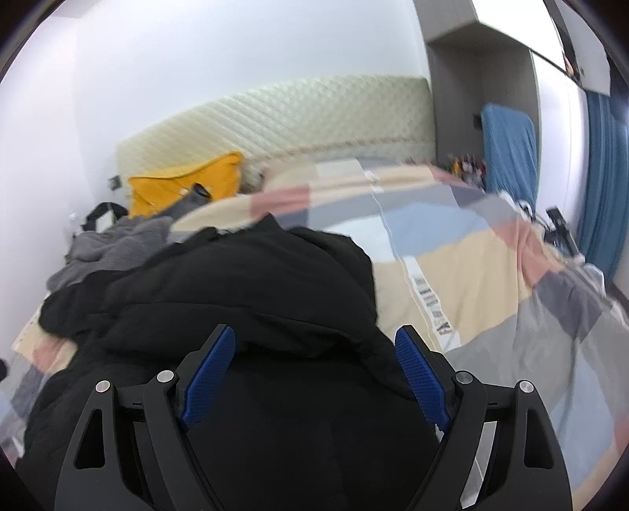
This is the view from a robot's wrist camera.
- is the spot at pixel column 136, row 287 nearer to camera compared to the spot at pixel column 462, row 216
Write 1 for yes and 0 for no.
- 1
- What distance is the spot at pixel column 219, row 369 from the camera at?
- Maybe 9.0 cm.
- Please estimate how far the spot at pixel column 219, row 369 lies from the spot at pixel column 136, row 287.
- It's about 29.4 cm.
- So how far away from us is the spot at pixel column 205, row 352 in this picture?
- Depth: 8.5 cm.
